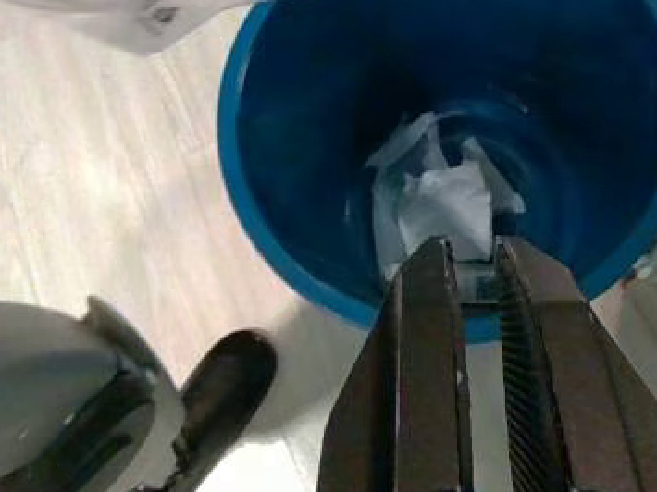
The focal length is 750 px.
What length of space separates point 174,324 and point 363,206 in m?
0.21

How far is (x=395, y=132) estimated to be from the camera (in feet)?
2.23

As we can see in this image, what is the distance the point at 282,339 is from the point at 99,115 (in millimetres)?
312

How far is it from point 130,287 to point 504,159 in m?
0.38

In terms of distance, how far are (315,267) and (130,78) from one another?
1.402ft

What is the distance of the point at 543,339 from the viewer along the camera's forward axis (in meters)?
0.08

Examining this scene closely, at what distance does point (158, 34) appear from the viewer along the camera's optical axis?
0.30 m

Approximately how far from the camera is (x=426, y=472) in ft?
0.22

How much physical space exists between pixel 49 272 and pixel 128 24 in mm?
545

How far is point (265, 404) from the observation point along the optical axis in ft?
2.32

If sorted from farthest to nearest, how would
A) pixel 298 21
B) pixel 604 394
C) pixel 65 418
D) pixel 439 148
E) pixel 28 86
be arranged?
pixel 28 86 → pixel 439 148 → pixel 298 21 → pixel 65 418 → pixel 604 394

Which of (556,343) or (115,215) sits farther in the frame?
(115,215)

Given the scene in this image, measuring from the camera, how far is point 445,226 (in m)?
0.65

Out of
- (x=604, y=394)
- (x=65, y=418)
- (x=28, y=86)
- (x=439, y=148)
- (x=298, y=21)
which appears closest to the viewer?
(x=604, y=394)

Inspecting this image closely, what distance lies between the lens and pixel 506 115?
676 millimetres

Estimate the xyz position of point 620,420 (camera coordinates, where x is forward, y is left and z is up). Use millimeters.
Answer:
(72, -28, -17)

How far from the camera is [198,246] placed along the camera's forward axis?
0.75m

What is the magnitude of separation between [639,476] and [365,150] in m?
0.62

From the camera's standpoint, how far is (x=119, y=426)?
1.215ft

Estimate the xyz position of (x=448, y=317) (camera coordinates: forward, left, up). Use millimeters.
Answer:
(85, -14, -8)

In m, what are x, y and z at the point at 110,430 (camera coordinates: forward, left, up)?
(0.367, 0.098, -0.083)

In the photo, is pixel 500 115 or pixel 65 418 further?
pixel 500 115

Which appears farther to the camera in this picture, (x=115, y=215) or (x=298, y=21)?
(x=115, y=215)
